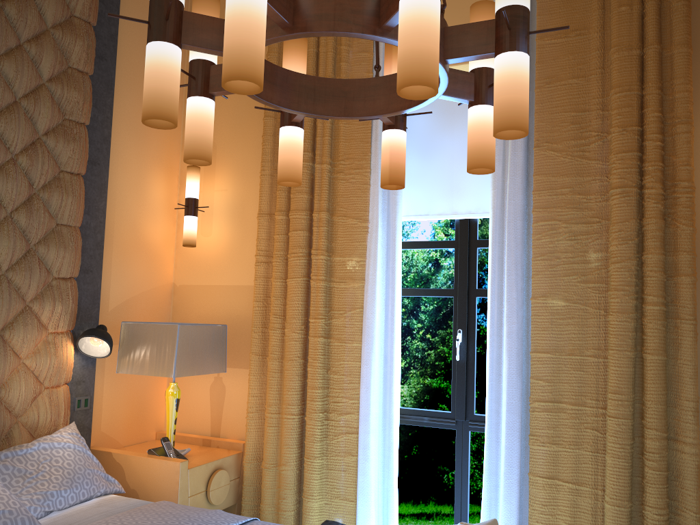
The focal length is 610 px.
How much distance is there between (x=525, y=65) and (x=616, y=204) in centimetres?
171

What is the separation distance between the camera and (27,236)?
311 centimetres

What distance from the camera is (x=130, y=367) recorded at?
3.45 meters

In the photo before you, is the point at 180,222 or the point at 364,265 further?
the point at 180,222

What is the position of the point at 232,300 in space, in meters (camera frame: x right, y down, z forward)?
(-0.78, 0.17, 4.05)

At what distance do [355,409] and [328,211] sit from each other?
1.17 m

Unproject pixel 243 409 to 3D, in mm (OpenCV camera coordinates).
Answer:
(-691, 875, 3939)

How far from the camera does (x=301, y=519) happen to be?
11.7ft

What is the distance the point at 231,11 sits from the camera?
1.25 meters

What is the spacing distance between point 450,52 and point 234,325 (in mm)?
2806

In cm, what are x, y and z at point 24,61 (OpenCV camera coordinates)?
(-165, -108, 306)

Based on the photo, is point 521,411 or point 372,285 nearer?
point 521,411

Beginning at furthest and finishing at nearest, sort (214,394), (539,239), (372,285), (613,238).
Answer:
(214,394), (372,285), (539,239), (613,238)

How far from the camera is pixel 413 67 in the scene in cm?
123

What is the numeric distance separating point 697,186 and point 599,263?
2.01 feet

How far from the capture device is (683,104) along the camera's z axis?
2899mm

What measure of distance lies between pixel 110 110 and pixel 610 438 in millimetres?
3302

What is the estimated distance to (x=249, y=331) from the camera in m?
3.97

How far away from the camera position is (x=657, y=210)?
9.48ft

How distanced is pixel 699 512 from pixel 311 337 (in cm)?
210

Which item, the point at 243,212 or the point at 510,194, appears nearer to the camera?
the point at 510,194

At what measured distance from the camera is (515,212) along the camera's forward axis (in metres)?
3.22

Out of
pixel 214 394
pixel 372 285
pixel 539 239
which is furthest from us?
pixel 214 394
